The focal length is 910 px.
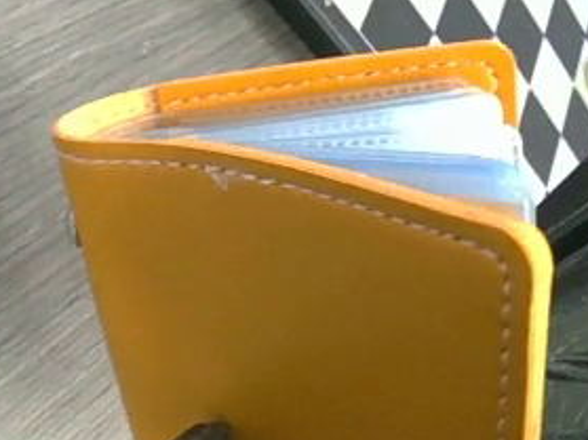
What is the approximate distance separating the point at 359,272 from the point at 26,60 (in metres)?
0.19

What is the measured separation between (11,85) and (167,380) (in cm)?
15.3

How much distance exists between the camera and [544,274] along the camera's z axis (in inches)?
3.92

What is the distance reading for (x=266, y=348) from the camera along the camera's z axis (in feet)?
0.42

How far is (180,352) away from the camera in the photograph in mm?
136

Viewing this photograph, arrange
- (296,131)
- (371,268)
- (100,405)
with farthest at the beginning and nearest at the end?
1. (100,405)
2. (296,131)
3. (371,268)

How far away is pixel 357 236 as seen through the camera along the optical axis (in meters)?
0.11

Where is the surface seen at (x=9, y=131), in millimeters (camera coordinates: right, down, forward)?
(-77, -23, 266)

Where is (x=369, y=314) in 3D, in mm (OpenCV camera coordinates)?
(10, 12, 114)

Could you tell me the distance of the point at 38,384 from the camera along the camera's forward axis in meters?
0.26

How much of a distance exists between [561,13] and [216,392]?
1.309 feet

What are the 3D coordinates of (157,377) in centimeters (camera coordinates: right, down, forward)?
(-2.1, 2.5, 14.1)

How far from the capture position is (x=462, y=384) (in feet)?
0.36

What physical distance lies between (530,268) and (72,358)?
0.20m

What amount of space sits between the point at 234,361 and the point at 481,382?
0.04 metres

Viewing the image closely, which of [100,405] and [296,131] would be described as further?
[100,405]

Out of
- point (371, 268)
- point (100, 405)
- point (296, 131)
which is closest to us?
point (371, 268)

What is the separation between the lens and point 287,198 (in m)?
0.12

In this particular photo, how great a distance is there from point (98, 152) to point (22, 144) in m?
0.15

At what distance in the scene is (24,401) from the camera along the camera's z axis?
0.26 metres

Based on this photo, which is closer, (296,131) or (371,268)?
(371,268)

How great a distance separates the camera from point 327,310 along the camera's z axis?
0.389ft
